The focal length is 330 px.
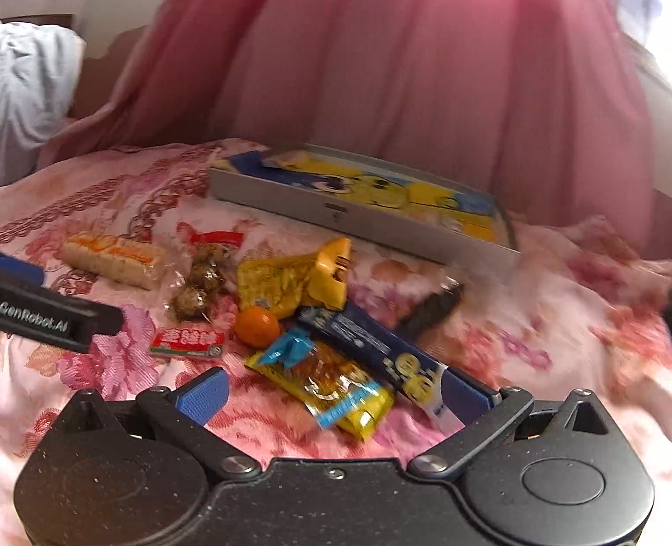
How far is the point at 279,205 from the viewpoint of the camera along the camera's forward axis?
34.1 centimetres

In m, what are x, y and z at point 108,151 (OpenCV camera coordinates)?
(-0.457, -0.254, 0.512)

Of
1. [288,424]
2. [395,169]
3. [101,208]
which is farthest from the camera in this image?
[395,169]

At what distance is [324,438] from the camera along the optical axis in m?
0.205

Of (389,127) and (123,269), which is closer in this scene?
(123,269)

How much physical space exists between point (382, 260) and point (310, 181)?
0.705 feet

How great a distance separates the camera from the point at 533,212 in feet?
1.852

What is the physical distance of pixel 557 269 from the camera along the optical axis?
337 mm

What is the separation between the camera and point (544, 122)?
0.490 meters

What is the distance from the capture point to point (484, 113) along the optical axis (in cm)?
51.0

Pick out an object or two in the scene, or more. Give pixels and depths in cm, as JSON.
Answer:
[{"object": "yellow-and-blue packet", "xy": [331, 383], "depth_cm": 22.5}, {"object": "dark blue stick pack", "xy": [375, 352], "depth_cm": 25.0}]

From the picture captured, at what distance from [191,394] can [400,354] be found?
182 mm

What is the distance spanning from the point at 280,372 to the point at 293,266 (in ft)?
0.325

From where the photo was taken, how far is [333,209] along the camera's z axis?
1.047 ft

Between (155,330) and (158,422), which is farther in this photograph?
(155,330)

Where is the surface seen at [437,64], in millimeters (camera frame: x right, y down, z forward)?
(187, -390, 497)

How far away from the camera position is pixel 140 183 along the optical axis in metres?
0.375

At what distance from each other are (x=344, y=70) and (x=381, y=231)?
0.467m
